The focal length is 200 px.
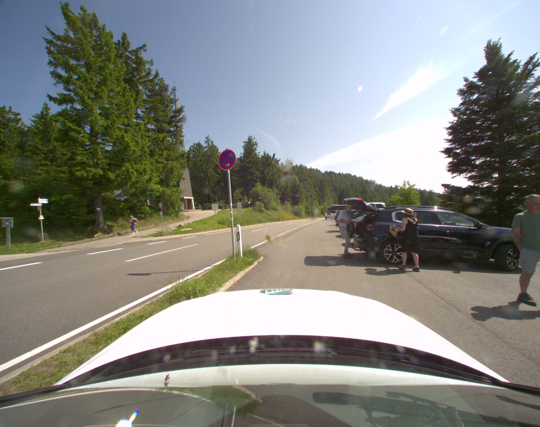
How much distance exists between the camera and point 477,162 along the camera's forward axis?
1463 centimetres

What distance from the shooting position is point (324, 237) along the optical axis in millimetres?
11874

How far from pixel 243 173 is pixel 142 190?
4111cm

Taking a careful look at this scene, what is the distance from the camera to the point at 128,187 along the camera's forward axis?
56.0 ft

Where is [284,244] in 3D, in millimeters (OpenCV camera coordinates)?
(487, 1494, 9409)

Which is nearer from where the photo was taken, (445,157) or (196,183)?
(445,157)

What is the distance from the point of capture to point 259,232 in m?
16.5

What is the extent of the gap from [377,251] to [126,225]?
881 inches

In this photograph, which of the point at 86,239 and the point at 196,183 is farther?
the point at 196,183

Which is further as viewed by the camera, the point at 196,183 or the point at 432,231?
the point at 196,183

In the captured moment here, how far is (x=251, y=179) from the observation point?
61.1 metres

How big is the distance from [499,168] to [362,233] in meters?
10.9

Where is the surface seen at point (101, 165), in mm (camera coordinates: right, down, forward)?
(-13426, -3628, 15761)

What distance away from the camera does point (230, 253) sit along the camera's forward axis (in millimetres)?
7662

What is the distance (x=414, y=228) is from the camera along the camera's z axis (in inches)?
201

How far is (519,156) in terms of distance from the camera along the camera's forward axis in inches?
425

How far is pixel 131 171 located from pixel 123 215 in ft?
23.5

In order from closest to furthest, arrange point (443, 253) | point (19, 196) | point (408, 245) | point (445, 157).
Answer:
point (408, 245) → point (443, 253) → point (445, 157) → point (19, 196)

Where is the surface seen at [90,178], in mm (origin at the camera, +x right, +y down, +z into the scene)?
(-13781, -2523, 15183)

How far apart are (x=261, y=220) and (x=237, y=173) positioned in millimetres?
32785

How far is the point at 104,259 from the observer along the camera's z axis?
7228 millimetres

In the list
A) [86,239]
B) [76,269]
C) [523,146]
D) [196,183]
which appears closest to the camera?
[76,269]

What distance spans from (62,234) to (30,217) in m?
3.52
